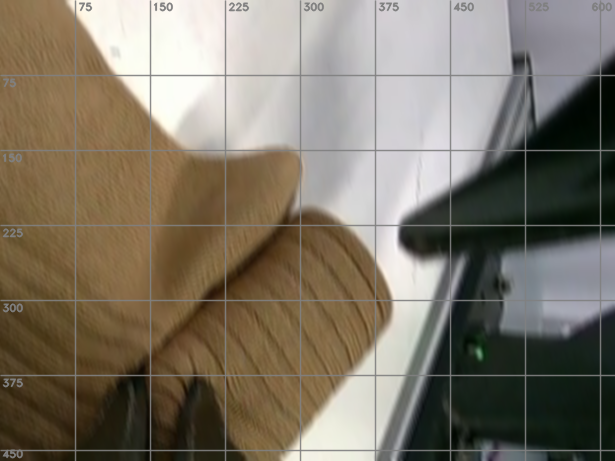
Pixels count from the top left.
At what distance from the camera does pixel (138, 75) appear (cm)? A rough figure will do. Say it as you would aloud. Sixteen centimetres
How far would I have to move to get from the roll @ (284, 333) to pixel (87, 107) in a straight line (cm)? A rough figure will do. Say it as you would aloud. Six centimetres
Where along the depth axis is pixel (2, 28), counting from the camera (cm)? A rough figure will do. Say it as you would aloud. Eleven centimetres
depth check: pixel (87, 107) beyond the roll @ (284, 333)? No
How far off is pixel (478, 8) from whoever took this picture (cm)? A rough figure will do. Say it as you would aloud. Forty-five centimetres
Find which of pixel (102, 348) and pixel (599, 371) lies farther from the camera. Pixel (599, 371)
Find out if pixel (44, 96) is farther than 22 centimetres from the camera No
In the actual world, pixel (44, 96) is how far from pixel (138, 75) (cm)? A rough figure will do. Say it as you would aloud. Four centimetres
